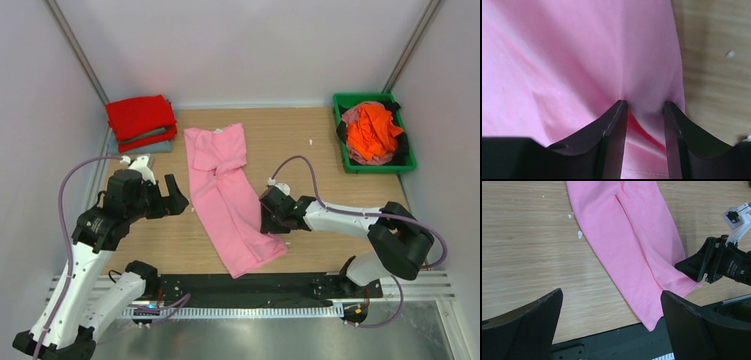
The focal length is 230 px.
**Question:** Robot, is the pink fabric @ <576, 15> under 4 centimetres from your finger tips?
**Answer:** no

